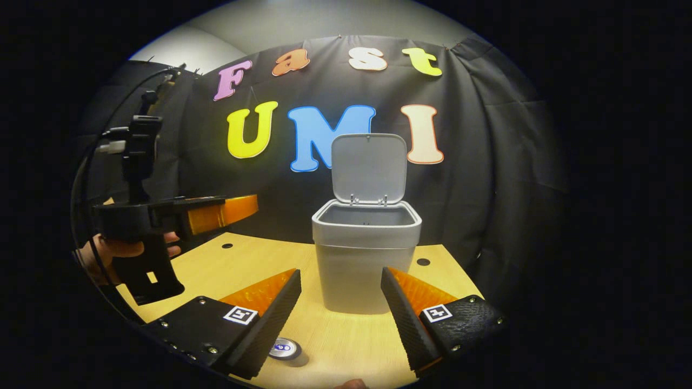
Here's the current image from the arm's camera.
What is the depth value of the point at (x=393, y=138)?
Approximately 38.9 cm.

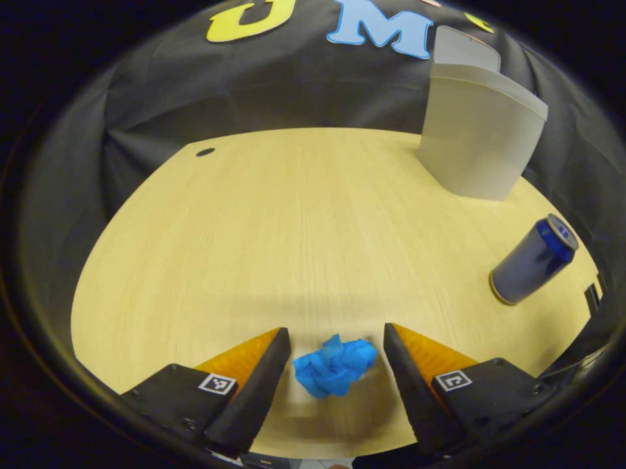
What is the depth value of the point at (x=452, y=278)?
Approximately 16.7 cm.

